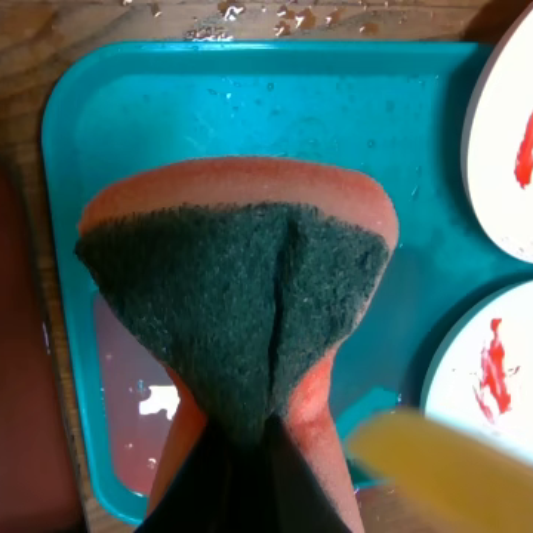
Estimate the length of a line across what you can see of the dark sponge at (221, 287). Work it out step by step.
True span ≈ 3.7 cm
Edges: (154, 355), (302, 206)
Apparent span = √((302 - 154)² + (355 - 206)²) = 210 px
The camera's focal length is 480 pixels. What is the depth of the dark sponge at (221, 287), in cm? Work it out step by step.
Distance = focal length × true span / apparent span = 480 × 3.7 / 210 = 8.5 cm
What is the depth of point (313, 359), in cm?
8.6
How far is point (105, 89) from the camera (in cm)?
24.5
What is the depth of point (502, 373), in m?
0.36
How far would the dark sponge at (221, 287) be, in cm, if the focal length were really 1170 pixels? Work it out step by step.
Distance = focal length × true span / apparent span = 1170 × 3.7 / 210 = 20.6 cm
